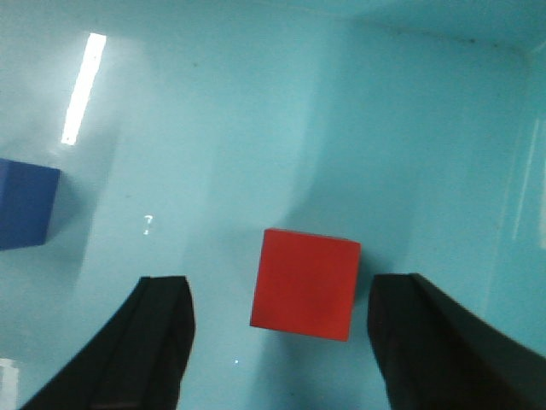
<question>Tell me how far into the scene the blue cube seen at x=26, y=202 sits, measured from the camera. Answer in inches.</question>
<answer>6.9 in</answer>
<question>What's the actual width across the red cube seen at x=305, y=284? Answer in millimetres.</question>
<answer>37 mm</answer>
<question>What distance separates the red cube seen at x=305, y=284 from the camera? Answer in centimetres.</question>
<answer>15.8 cm</answer>
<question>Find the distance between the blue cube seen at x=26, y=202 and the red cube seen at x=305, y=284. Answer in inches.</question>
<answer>4.7 in</answer>
